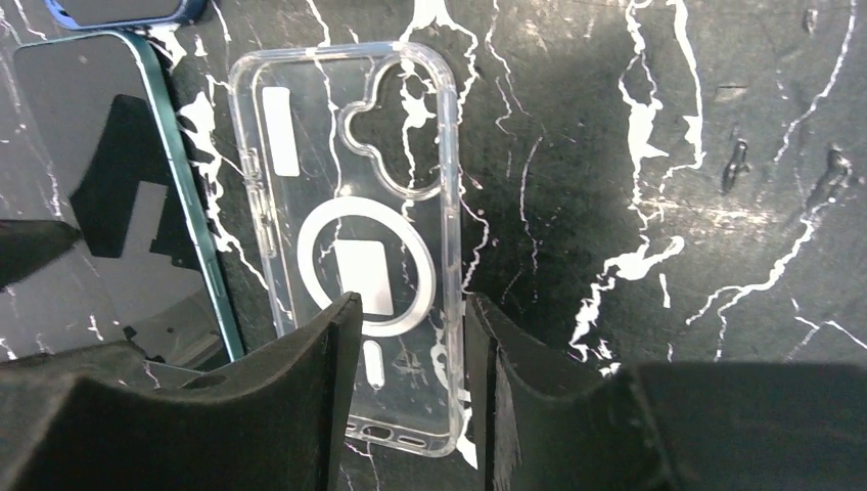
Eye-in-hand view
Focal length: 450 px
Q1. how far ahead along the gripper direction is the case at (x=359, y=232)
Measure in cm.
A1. 2.5 centimeters

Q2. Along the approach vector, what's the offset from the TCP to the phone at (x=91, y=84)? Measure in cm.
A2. 8.3 centimeters

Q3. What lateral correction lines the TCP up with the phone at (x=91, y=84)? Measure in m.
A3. left 0.128 meters

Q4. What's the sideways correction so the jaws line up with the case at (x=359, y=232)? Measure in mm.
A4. left 19 millimeters

